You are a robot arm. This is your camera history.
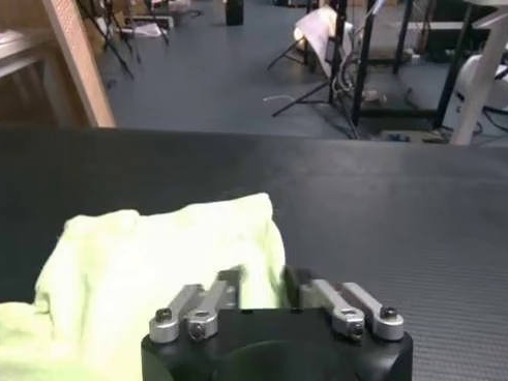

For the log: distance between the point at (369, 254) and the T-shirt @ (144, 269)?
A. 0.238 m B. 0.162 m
B.
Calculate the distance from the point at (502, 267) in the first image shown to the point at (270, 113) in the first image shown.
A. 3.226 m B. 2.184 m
B.
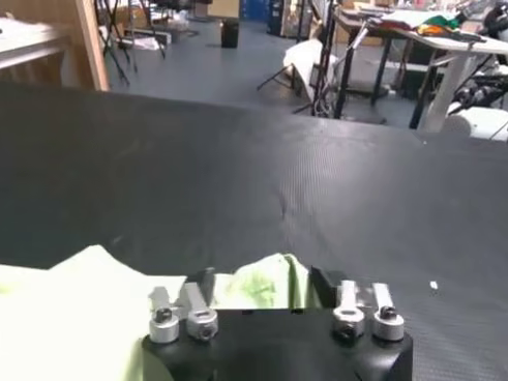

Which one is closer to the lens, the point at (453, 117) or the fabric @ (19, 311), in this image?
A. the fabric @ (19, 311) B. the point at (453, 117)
A.
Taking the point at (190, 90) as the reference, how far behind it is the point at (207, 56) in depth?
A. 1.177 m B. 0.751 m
A.
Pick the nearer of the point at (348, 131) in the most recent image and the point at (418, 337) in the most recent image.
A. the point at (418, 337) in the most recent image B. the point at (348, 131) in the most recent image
A.
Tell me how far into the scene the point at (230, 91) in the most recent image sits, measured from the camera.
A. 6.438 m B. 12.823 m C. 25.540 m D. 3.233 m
D.
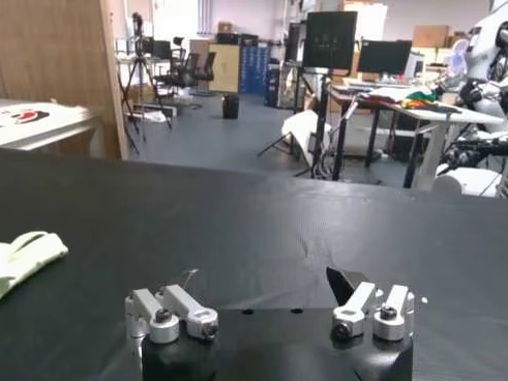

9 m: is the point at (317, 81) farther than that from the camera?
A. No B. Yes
A.
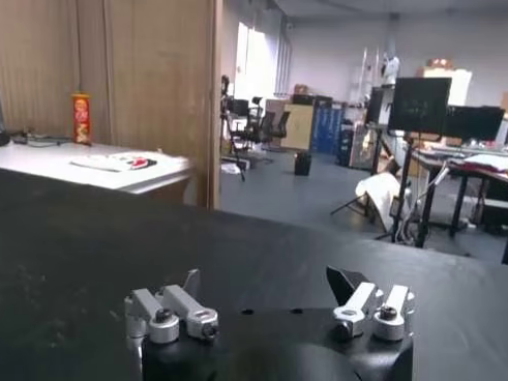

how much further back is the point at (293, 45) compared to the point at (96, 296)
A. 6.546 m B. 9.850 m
A.
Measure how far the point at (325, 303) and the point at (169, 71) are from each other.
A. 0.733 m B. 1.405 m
B.
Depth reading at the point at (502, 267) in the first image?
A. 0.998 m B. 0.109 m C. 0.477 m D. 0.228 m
D.
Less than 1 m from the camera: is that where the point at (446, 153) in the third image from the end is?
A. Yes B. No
A.
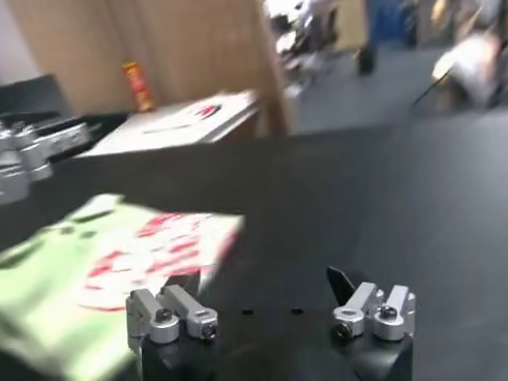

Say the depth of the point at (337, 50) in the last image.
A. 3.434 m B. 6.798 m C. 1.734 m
B.
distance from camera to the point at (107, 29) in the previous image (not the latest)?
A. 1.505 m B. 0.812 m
A.
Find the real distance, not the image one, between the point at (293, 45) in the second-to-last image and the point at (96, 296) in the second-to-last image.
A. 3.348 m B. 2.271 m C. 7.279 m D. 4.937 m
C.
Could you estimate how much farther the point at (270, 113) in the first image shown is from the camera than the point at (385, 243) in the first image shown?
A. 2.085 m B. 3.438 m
A.
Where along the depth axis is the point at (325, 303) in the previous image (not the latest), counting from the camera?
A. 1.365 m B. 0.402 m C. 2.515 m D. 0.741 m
B.
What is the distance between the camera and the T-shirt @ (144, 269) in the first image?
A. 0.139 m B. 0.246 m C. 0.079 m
B.
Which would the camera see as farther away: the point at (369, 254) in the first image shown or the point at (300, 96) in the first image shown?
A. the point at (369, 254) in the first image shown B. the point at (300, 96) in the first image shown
B.
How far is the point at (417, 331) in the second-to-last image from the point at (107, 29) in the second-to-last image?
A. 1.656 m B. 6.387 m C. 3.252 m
A.
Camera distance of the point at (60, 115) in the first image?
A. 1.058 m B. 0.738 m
A.
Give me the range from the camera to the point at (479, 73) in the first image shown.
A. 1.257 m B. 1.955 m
A.
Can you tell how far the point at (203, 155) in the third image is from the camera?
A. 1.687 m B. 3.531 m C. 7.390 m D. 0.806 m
B.
